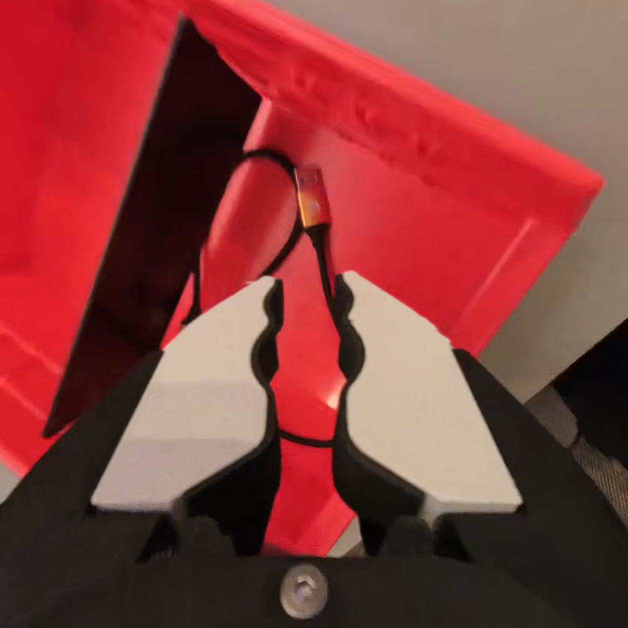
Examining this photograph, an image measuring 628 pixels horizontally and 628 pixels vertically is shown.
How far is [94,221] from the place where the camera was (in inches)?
10.36

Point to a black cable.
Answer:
(323, 268)

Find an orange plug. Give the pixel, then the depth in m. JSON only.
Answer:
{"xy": [310, 198], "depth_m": 0.208}

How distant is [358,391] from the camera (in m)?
0.082

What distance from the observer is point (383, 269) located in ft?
0.693

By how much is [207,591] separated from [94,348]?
171 mm

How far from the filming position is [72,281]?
28.0cm

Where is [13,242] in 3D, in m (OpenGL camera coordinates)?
(-0.208, 0.050, -0.275)

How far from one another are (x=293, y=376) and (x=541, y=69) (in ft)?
0.635

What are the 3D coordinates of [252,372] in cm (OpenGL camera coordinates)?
(-1.3, -1.3, -8.7)

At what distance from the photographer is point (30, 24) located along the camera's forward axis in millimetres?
216

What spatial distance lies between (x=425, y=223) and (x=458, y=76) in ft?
0.219

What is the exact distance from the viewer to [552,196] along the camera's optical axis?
111 mm

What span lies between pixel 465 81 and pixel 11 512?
217mm

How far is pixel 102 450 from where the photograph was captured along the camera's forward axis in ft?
0.229

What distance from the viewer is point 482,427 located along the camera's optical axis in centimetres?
7.5
